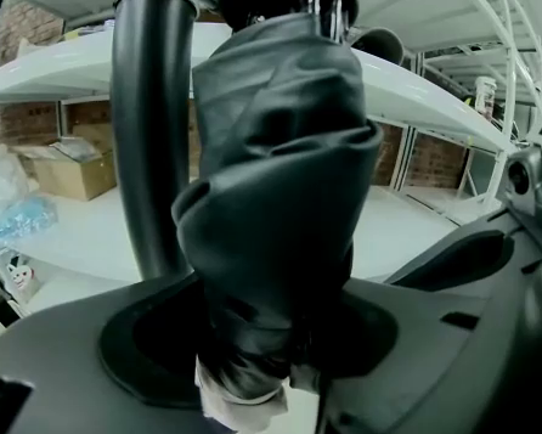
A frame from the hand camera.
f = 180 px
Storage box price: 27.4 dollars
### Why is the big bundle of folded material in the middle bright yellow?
It isn't yellow; it's black.

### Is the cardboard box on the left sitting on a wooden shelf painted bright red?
No, the shelf it sits on is white.

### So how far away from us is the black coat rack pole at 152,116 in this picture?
7.5 cm.

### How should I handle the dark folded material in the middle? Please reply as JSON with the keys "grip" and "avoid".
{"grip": "hold it gently but firmly around the gathered folds", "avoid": "pulling sharply or snagging the material"}

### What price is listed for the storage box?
27.4 dollars

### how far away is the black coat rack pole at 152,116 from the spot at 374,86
32.4 cm.

